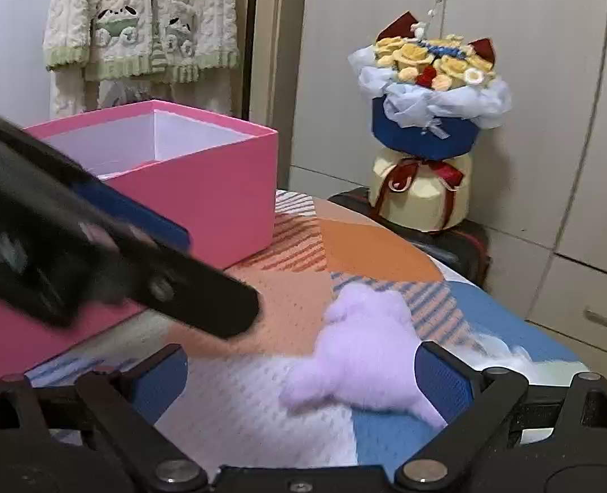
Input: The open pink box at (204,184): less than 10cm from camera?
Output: No
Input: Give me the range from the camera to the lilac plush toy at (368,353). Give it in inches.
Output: 9.4in, roughly.
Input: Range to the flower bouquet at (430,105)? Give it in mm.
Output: That's 606mm.
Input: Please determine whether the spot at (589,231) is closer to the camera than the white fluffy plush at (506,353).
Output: No
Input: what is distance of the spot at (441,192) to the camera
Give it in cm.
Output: About 71.4cm from the camera.
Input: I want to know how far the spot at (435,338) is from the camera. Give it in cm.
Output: Roughly 31.0cm.
